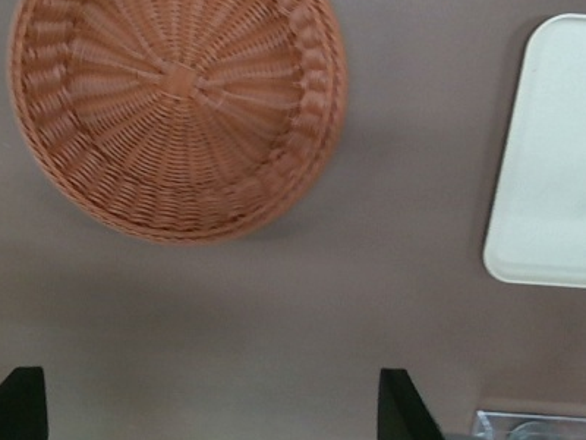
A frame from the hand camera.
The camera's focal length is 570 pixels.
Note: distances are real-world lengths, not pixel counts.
The spot at (289,321) and the spot at (5,285) sit about 314 millimeters from each other.
Relative to the camera, the spot at (142,376) sits at a depth of 652 millimeters.
The camera depth at the spot at (289,321) is 629 millimeters.
In this image, the depth of the spot at (109,279) is roughly 607 millimeters.
Of the spot at (5,285) and the spot at (512,44), the one nearer the lens is the spot at (512,44).
The spot at (583,189) lies at a distance from the spot at (142,376) of about 511 millimeters.
Measured in 3D, the distance from the spot at (109,279) to the spot at (157,330) is 79 millimeters.
